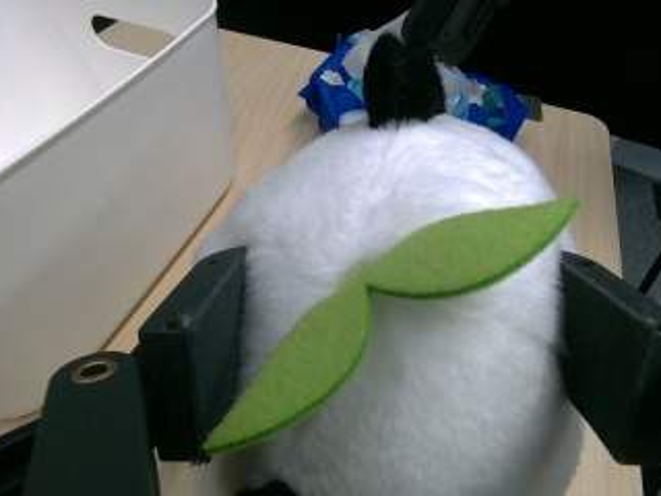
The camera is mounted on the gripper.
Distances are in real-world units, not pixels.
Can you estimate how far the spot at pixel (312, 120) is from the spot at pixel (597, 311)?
It's about 40.9 centimetres.
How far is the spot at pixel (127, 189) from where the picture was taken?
The camera is 25.2 centimetres from the spot at pixel (127, 189).
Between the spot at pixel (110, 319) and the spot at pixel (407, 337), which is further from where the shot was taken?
Probably the spot at pixel (110, 319).
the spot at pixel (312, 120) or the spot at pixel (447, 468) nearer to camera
That's the spot at pixel (447, 468).
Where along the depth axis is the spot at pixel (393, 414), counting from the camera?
Maybe 7.2 centimetres.
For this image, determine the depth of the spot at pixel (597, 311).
7.4 centimetres.
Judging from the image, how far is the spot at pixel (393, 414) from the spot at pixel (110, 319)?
approx 25.4 centimetres
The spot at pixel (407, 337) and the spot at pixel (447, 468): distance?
Straight line: 2.2 centimetres.
